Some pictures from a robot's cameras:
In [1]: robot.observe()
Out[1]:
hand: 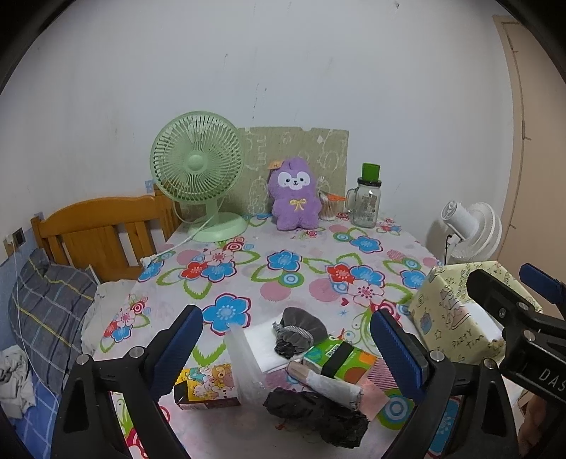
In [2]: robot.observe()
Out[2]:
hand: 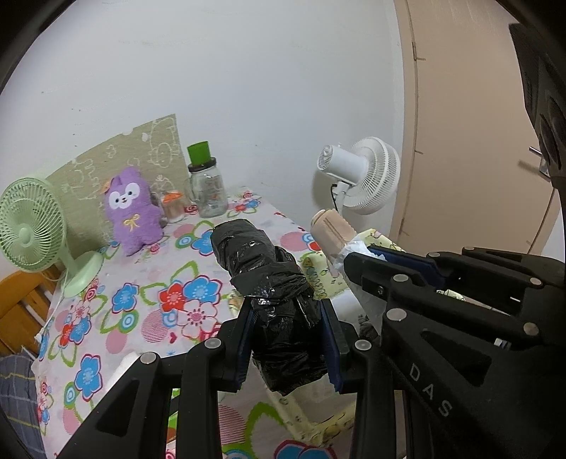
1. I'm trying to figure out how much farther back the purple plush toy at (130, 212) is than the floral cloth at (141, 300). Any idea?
About 90 millimeters
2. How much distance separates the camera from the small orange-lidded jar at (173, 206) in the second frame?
About 512 millimeters
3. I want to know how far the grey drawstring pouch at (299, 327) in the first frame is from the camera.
About 242 millimeters
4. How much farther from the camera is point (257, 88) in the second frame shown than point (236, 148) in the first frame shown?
96 millimeters
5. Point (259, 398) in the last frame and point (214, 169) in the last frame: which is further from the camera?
Point (214, 169) in the last frame
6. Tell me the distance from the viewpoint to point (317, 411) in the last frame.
About 175 millimeters
